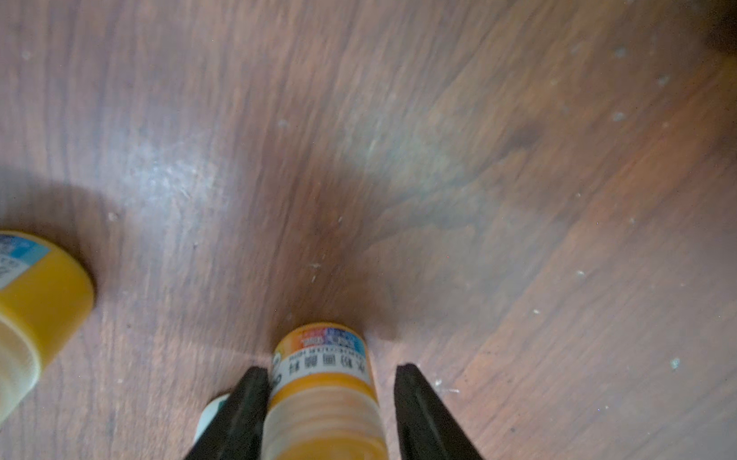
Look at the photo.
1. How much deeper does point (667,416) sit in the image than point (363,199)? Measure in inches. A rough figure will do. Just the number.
3
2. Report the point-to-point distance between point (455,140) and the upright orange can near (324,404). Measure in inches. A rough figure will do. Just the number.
3
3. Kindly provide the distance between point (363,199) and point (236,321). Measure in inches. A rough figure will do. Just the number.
2
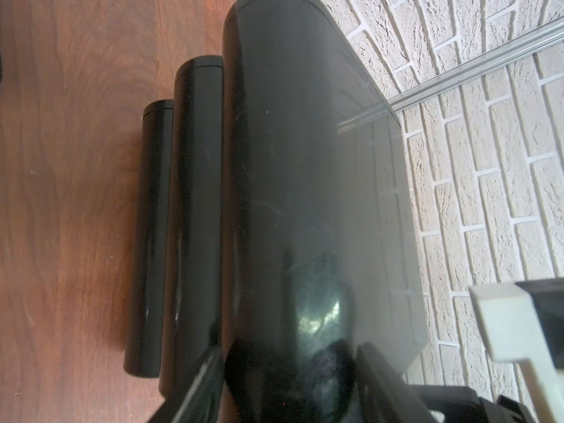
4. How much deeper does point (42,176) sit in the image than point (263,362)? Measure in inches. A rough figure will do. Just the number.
4
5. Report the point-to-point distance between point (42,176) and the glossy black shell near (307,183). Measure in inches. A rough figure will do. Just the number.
8
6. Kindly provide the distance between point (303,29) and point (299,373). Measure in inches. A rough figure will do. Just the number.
5
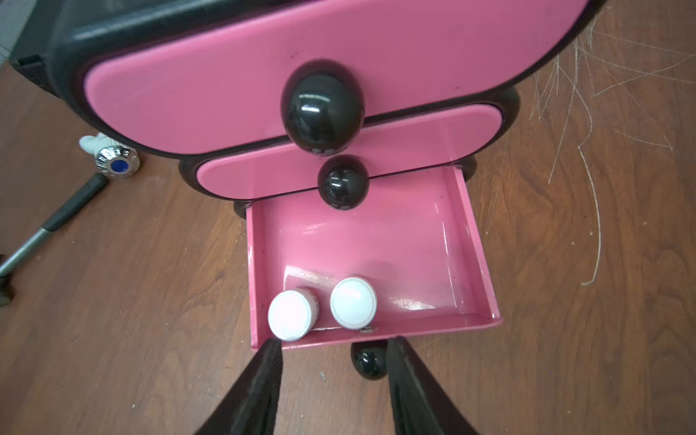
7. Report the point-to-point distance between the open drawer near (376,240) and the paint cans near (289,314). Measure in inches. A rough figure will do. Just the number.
3
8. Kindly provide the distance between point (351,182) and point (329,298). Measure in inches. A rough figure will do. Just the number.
4
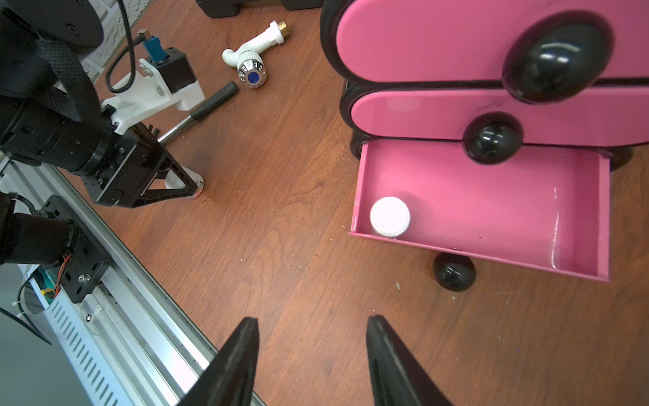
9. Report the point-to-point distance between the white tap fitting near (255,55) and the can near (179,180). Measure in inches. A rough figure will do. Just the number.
7
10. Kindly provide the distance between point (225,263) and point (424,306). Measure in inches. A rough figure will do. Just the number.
9
